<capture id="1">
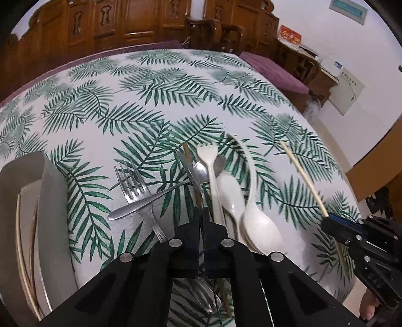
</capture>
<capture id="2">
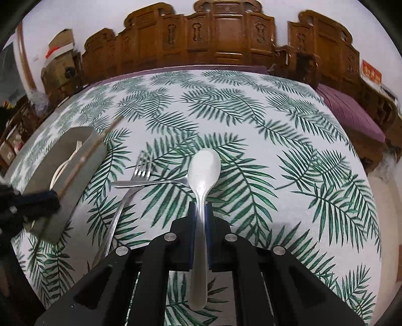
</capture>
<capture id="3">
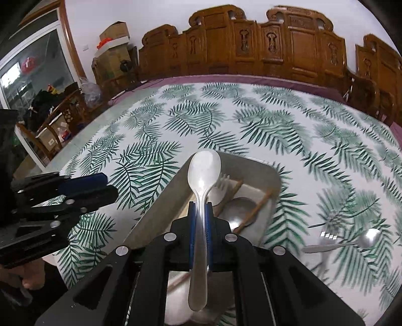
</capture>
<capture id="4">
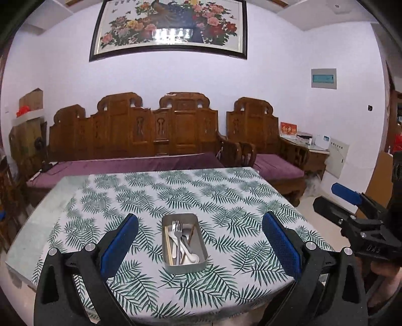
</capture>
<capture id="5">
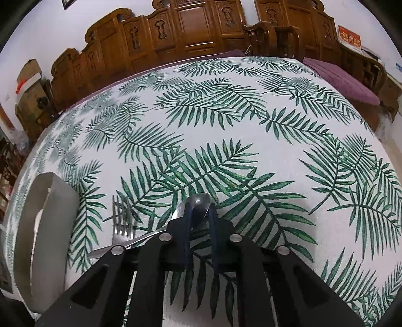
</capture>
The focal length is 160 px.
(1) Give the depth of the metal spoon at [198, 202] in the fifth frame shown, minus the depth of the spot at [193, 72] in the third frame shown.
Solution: -1.129 meters
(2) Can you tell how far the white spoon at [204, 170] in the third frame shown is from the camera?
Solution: 0.139 meters
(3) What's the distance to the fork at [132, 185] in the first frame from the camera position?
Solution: 0.163 meters
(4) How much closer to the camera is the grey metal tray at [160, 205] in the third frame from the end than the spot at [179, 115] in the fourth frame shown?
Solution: 1.339 meters
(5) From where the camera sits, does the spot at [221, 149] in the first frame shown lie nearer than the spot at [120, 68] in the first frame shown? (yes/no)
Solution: yes
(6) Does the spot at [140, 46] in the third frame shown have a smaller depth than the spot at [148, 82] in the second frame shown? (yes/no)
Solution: no
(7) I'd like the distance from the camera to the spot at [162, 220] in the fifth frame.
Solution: 0.135 meters
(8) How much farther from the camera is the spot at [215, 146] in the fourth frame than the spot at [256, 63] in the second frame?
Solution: 0.745 meters
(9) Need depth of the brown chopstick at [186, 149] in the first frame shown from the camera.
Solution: 0.202 meters
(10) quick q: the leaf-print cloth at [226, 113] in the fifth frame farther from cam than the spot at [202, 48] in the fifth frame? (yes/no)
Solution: no
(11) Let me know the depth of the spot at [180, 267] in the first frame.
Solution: 0.064 meters
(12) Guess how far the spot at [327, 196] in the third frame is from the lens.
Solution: 0.175 meters
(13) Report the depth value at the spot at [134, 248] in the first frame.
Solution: 0.126 meters
